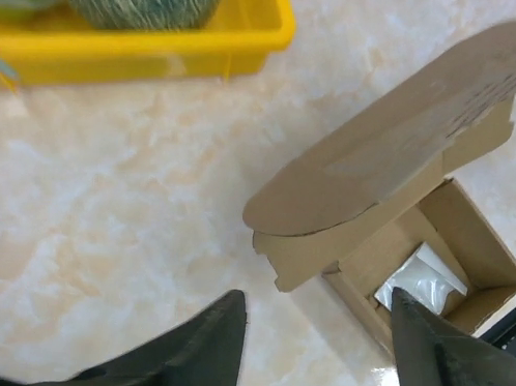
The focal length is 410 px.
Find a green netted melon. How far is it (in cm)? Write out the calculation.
Pixel: (141, 13)
Edge pixels: (79, 13), (212, 13)
Size in the image = 212 - 79 = 133 px
True size ~ 8.4 cm
Depth = focal length * true size / size in the image = 410 * 8.4 / 133 = 25.9 cm
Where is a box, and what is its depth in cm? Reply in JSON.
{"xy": [353, 205], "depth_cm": 16.0}
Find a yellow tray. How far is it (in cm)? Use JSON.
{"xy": [52, 49], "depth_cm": 24.3}
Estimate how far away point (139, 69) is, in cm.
29.8
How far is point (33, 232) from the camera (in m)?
0.276
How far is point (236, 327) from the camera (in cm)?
13.1
